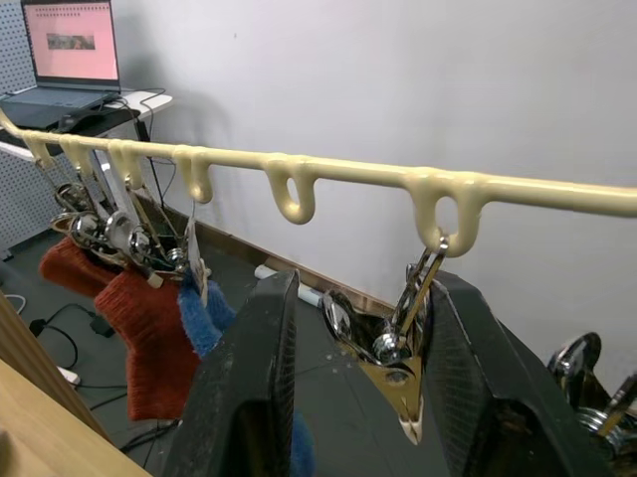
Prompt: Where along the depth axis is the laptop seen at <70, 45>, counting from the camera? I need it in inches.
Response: 38.4 inches

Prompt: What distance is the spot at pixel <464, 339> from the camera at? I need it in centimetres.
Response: 7.0 centimetres

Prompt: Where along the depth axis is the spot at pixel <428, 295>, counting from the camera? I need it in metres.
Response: 0.094 metres

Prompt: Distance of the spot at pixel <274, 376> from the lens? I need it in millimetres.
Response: 64 millimetres

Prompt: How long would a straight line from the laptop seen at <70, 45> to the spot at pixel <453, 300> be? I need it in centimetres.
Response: 123.9 centimetres

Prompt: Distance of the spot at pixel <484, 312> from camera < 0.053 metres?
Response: no

